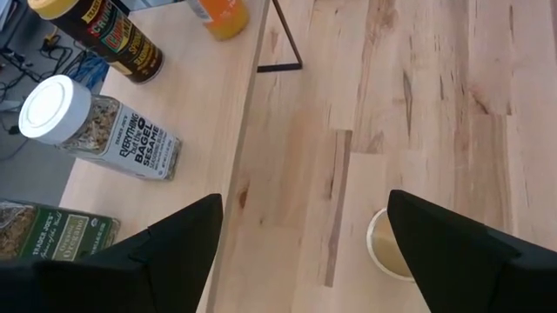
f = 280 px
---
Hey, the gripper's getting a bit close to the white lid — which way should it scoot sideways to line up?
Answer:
Left.
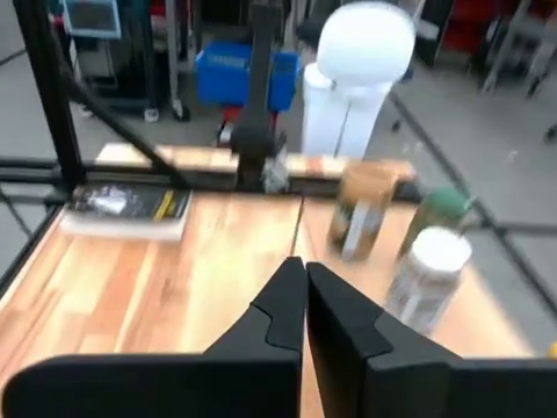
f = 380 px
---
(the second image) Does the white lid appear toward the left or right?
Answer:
Right.
